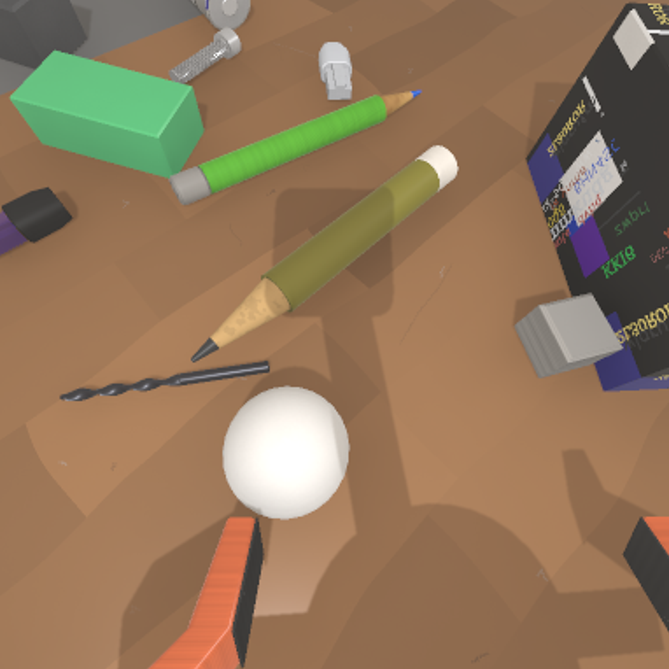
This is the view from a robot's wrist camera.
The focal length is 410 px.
Input: In gripper-forward terms, how far away is the marker located at (284, 147) from the tips?
(a) 126 millimetres
(b) 370 millimetres
(c) 73 millimetres
(d) 216 millimetres
Output: a
Input: In gripper-forward terms, how far away is the marker located at (335, 247) from the tips?
(a) 46 millimetres
(b) 80 millimetres
(c) 26 millimetres
Output: b
Input: In gripper-forward terms, how far away is the block located at (566, 335) from the tips?
(a) 54 millimetres
(b) 101 millimetres
Output: a
Input: In gripper-forward terms, how far away is the drill bit from the tips?
(a) 47 millimetres
(b) 26 millimetres
(c) 14 millimetres
Output: a
Input: In gripper-forward terms, how far away is the ball from the tips?
Output: 8 millimetres
